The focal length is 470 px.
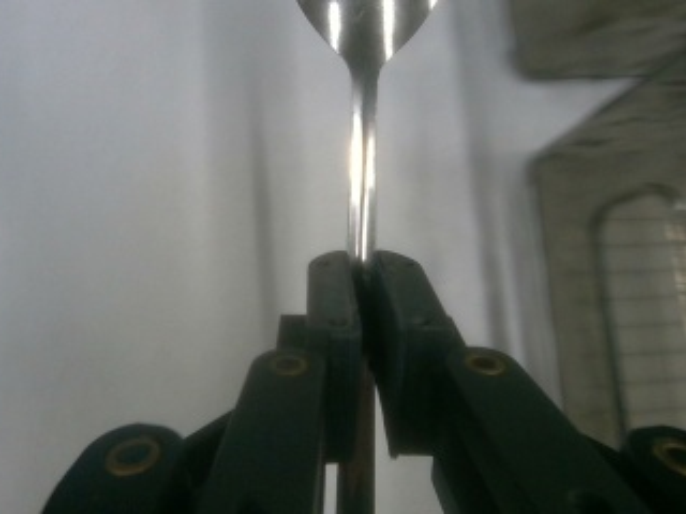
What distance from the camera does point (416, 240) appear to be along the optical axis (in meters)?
0.17

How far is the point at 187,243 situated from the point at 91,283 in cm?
3.4

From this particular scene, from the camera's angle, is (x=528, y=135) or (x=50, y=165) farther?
(x=528, y=135)

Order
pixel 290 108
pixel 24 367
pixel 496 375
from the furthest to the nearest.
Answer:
pixel 290 108
pixel 24 367
pixel 496 375

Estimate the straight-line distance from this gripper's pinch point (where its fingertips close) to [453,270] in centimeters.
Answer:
7.1

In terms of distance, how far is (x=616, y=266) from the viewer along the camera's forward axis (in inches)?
5.57

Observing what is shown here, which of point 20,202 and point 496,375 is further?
point 20,202

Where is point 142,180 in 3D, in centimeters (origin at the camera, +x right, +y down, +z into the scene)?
(-7.0, -2.6, 15.9)

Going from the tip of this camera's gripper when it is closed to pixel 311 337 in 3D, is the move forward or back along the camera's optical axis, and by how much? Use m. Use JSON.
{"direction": "back", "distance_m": 0.039}

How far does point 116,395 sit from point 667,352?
0.16 meters

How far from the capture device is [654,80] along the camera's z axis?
0.417 ft

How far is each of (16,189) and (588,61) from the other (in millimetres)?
212

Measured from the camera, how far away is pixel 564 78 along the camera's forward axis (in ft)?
0.63

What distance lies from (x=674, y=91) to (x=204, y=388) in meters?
0.16

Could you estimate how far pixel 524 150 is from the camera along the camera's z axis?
186mm

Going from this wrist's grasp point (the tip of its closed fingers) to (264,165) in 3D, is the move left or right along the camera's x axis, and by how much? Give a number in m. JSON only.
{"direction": "left", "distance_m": 0.031}

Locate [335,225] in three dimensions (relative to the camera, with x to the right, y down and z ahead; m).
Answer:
(-0.003, -0.011, 0.168)

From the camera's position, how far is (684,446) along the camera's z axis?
0.06m

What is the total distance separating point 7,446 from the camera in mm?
138

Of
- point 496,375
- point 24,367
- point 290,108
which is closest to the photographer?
point 496,375

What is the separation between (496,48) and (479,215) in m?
0.07

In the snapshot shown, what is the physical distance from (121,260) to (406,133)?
0.11 m

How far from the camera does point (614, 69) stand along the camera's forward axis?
0.623ft

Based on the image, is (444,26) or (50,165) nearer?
(50,165)

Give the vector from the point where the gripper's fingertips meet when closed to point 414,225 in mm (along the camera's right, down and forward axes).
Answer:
(23, -18, 61)

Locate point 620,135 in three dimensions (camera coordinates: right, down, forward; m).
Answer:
(0.079, -0.035, 0.137)

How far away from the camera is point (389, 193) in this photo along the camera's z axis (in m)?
0.17
